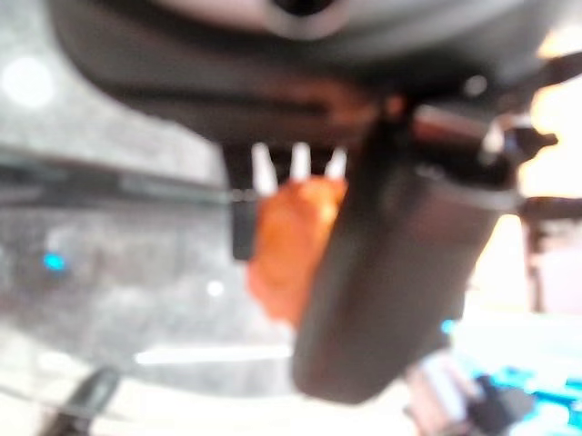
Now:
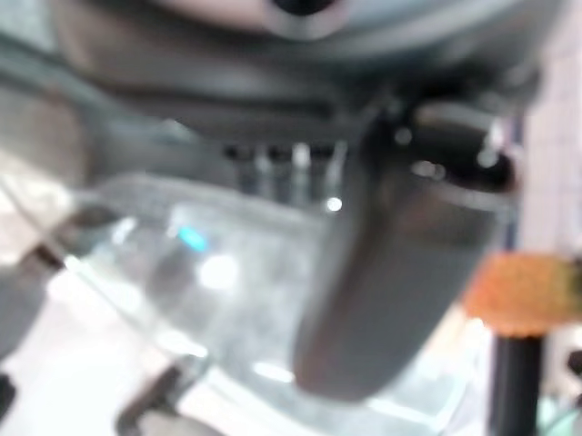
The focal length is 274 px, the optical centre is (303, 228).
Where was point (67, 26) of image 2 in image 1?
on the gripper
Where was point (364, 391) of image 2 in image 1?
on the gripper
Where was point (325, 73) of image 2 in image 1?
on the gripper
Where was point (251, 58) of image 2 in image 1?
on the gripper
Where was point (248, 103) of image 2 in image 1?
on the gripper
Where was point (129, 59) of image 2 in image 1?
on the gripper
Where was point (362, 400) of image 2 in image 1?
on the gripper
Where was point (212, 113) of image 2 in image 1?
on the gripper
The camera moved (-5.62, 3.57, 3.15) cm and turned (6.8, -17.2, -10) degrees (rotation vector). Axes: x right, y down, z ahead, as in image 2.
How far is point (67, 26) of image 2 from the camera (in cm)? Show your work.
Same point in image 1: it moves with the camera, so can't triangulate
Estimated depth ~ 4.5 cm
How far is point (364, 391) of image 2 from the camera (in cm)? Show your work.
Same point in image 1: it moves with the camera, so can't triangulate
Estimated depth ~ 7.1 cm
